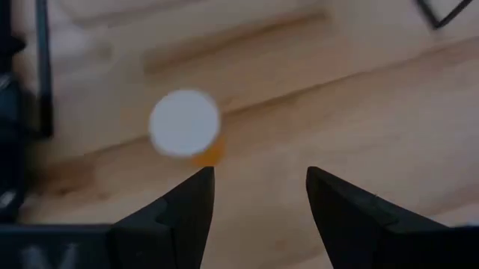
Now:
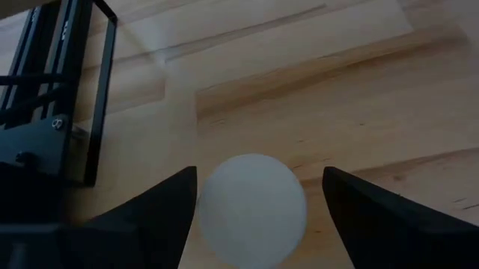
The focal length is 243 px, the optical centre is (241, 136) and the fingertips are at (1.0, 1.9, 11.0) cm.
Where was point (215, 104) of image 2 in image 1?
[158, 63]
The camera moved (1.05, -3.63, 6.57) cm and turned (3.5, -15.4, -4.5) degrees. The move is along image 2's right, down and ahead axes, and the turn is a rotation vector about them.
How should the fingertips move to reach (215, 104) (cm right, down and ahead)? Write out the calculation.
In image 1: (158, 63)
Lens distortion: small
Without the rotation = (158, 63) rotated by (-3.5, 15.4, 4.5) degrees = (232, 79)
Disparity in y = 79 - 104 = -25 px
Pixels from centre = 79 - 136 = -57 px
Depth = (focal length * move down - pixels from centre * move ahead) / disparity = (243 * (-3.63) - (-57) * 6.57) / (-25) = (-882.09 - (-374.49)) / (-25) = -507.6 / (-25) = 20.3 cm
Right of the camera = (x - centre x) * depth / focal length = (215 - 241) * 20.3 / 243 = -2.2 cm
Down from the camera = (y - centre y) * depth / focal length = (104 - 136) * 20.3 / 243 = -2.7 cm
From the fingertips = (right, down, depth) - fingertips = (-2.2, -2.7, 20.3) - (1.0, 1.9, 11.0) = (-3.2, -4.6, 9.3) cm
Between the fingers? no
